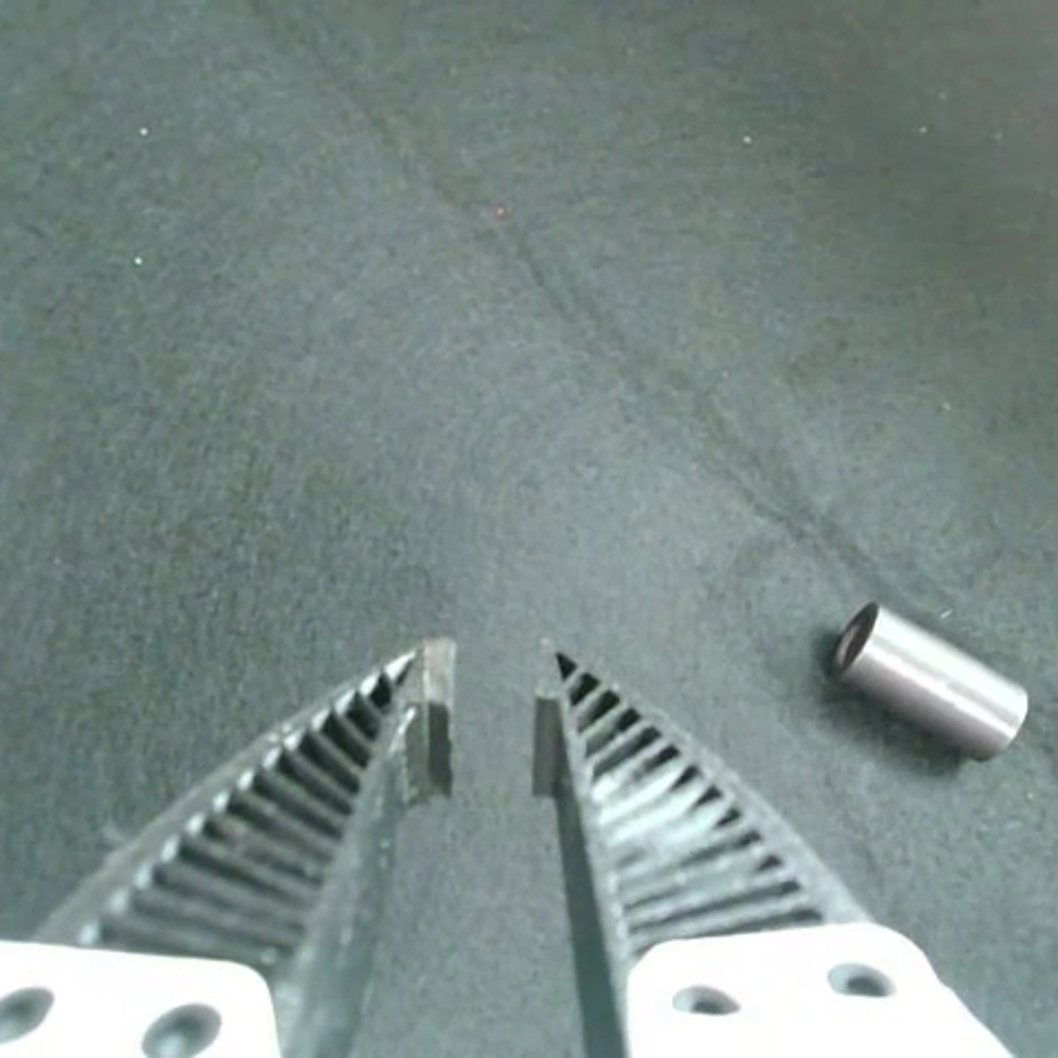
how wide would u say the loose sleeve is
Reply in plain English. Somewhere near 1.7 cm.
